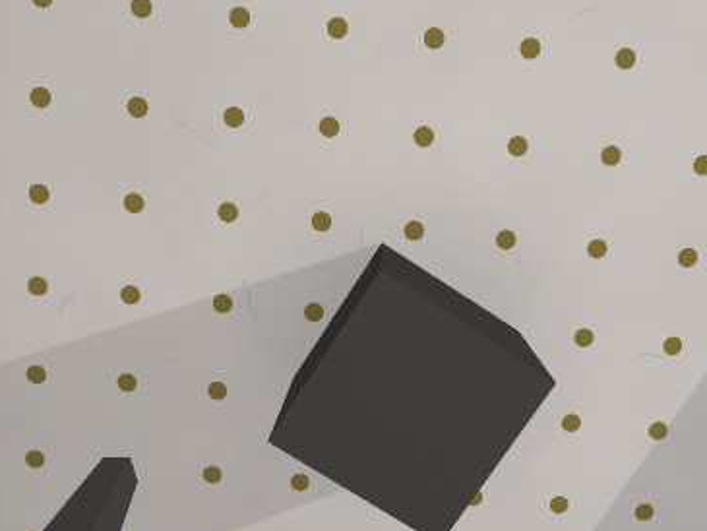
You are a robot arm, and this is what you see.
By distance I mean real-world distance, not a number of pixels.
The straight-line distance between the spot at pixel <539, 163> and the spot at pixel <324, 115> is 0.06 meters.
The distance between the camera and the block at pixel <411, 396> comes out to 0.17 meters.
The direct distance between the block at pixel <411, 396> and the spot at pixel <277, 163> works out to 0.08 meters.
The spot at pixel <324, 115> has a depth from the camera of 0.21 meters.
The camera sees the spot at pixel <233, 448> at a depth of 0.23 meters.
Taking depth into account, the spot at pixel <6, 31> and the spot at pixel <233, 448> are 0.14 meters apart.
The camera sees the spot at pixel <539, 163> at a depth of 0.21 meters.
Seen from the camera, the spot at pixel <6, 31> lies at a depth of 0.21 meters.
